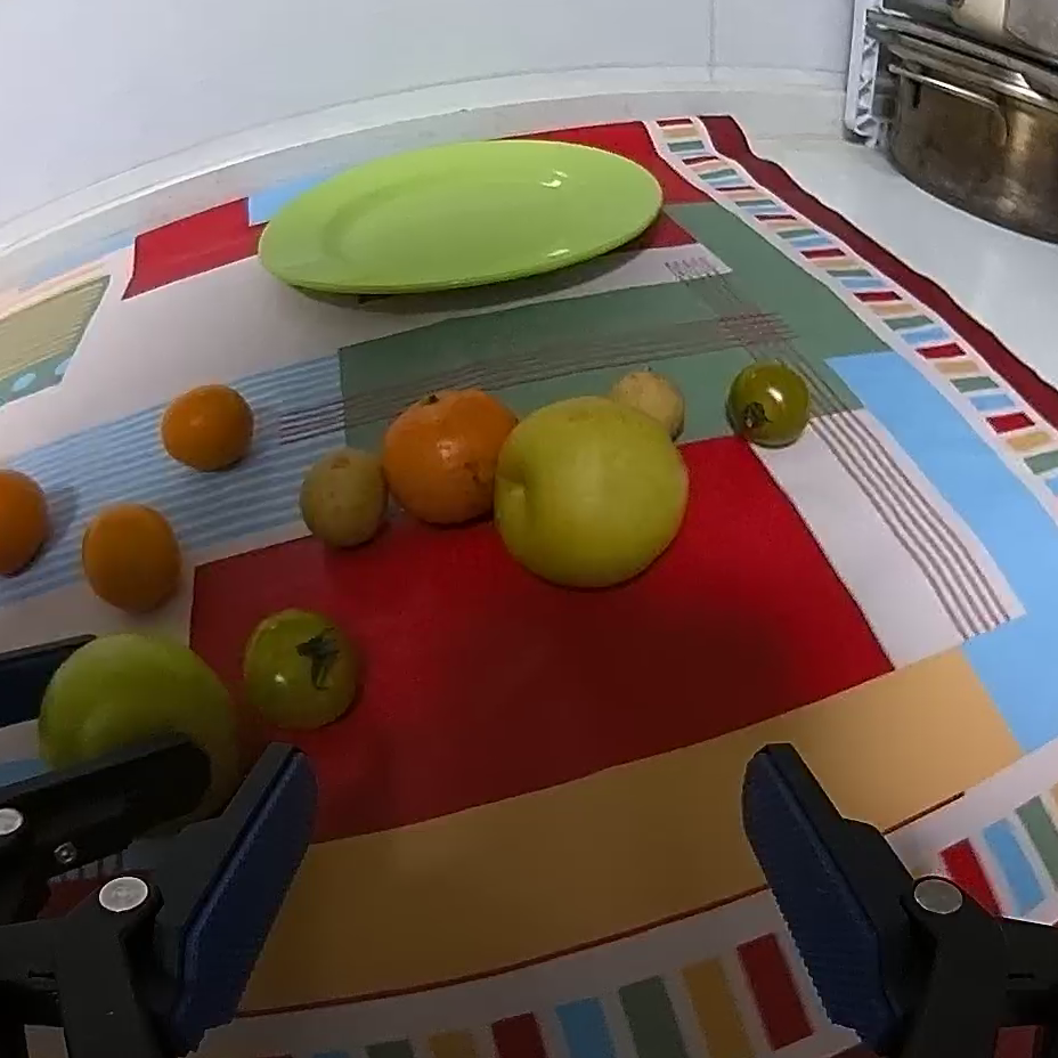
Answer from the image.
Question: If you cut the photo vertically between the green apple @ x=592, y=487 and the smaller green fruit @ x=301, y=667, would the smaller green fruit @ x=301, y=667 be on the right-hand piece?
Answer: no

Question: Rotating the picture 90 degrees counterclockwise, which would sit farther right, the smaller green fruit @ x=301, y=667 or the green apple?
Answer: the smaller green fruit

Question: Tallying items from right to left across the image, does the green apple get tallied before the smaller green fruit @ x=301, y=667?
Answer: yes

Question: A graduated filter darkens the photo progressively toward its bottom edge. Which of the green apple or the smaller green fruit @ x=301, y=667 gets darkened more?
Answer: the smaller green fruit

